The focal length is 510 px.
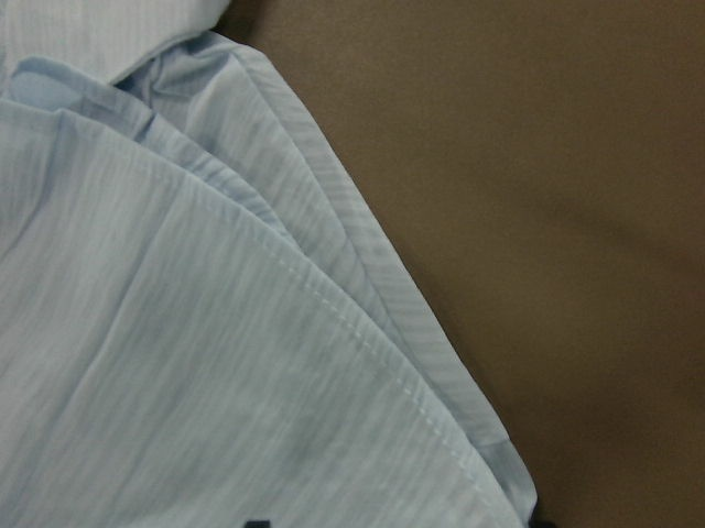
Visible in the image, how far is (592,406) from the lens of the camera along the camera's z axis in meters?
0.145

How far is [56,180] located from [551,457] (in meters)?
0.187

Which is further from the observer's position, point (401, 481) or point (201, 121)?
point (201, 121)

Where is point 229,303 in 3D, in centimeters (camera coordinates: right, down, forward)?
(-4.1, 1.3, 16.6)

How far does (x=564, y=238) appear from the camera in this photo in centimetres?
14.9

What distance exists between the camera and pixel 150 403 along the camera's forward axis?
170 mm

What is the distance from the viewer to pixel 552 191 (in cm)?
15.1

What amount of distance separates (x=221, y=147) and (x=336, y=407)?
94 mm

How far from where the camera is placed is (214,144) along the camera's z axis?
173mm

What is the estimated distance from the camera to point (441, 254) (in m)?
0.158

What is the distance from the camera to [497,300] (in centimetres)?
15.3

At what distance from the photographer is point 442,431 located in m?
0.150

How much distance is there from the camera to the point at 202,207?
16.9 cm

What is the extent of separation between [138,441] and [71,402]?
29mm

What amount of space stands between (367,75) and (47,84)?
11.7 cm

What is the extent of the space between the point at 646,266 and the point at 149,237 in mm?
154

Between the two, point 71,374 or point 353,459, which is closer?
point 353,459

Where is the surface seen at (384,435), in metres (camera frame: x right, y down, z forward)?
(0.009, 0.052, 0.153)

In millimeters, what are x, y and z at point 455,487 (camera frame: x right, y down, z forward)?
(29, 65, 146)

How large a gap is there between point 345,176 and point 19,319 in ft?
0.426
